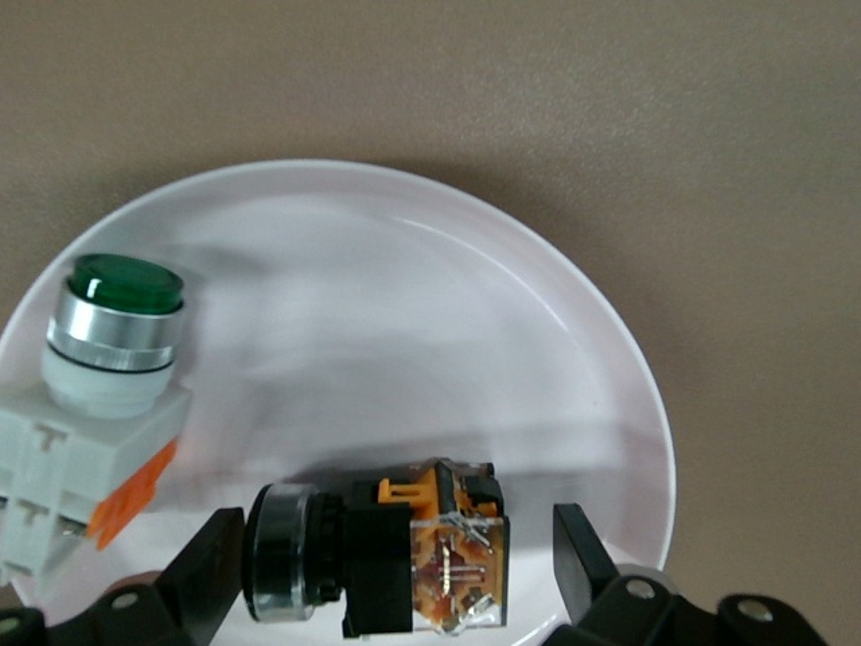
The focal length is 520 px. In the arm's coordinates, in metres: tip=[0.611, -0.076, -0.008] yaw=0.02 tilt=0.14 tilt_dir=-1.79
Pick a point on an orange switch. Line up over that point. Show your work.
Orange switch: at (384, 565)
Spot straight below the gripper: (399, 514)
Offset right in the picture: about -0.001 m
Offset up in the picture: about 0.007 m, ignoring height (the point only appears below the landing spot because of the viewpoint)
Picture right, in the arm's axes = (cos(yaw), sin(yaw)) = (cos(0.02), sin(0.02)) = (1.000, 0.020)
Picture up, in the arm's axes = (-sin(yaw), cos(yaw)) = (-0.020, 1.000)
Move = offset right * picture right + offset up * picture up = -0.001 * (1.000, 0.020) + 0.007 * (-0.020, 1.000) = (-0.001, 0.007) m
Target = tip + move = (0.611, -0.076) + (-0.001, 0.007) = (0.610, -0.069) m
Length of the move = sqrt((-0.001)^2 + 0.007^2) = 0.007 m
Lined up before the move (within 0.02 m)? 0.007 < 0.02, so yes
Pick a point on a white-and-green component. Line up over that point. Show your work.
White-and-green component: at (101, 404)
Spot straight below the gripper: (399, 514)
Offset right in the picture: about -0.065 m
Offset up in the picture: about 0.052 m
Picture right, in the arm's axes = (cos(yaw), sin(yaw)) = (cos(0.02), sin(0.02)) = (1.000, 0.020)
Picture up, in the arm's axes = (-sin(yaw), cos(yaw)) = (-0.020, 1.000)
Move = offset right * picture right + offset up * picture up = -0.065 * (1.000, 0.020) + 0.052 * (-0.020, 1.000) = (-0.066, 0.051) m
Target = tip + move = (0.611, -0.076) + (-0.066, 0.051) = (0.545, -0.025) m
Length of the move = sqrt((-0.066)^2 + 0.051^2) = 0.083 m
Lined up before the move (within 0.02 m)? 0.083 >= 0.02, so no
